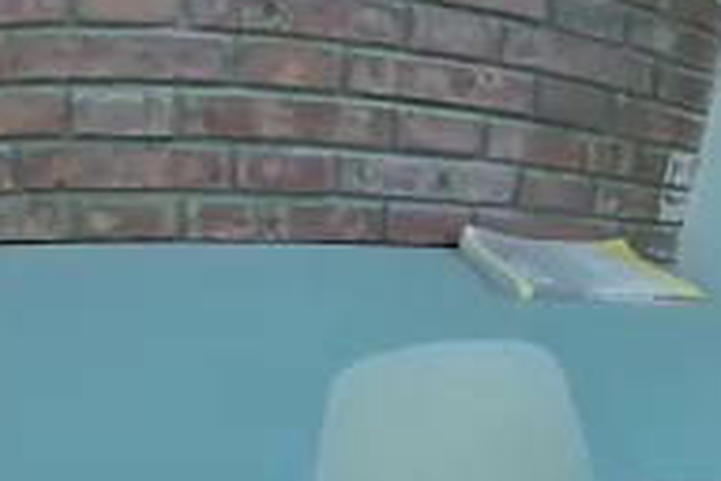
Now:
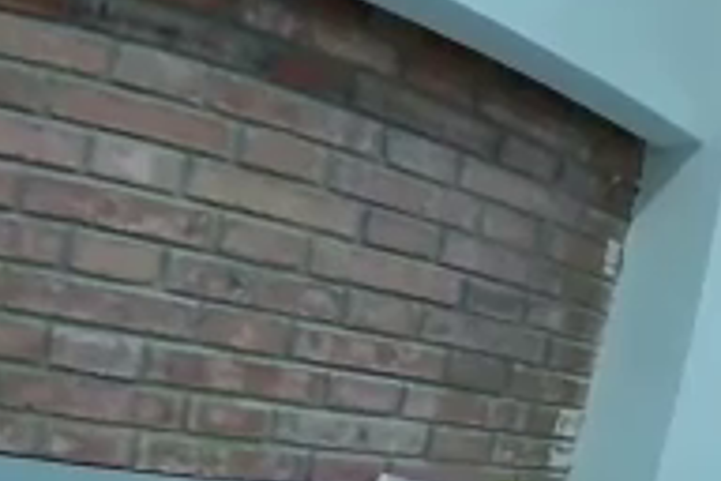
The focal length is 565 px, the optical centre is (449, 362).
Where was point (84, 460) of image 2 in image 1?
[129, 235]
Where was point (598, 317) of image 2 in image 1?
[715, 42]
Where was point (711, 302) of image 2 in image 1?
out of view
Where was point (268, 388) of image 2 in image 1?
[325, 131]
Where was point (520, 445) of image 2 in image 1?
[625, 193]
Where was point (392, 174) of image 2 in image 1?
out of view
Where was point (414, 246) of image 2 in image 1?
out of view
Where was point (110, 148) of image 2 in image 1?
out of view
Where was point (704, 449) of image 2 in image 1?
out of view
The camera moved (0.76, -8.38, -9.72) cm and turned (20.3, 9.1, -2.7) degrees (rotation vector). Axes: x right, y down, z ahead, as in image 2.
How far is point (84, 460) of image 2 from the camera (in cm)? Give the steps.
Match in image 1: (129, 235)
Lens distortion: too large to triangulate
Depth by eye ≈ 64.4 cm
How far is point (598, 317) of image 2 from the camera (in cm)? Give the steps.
Match in image 1: (715, 42)
Lens distortion: too large to triangulate
Depth by eye ≈ 99.2 cm
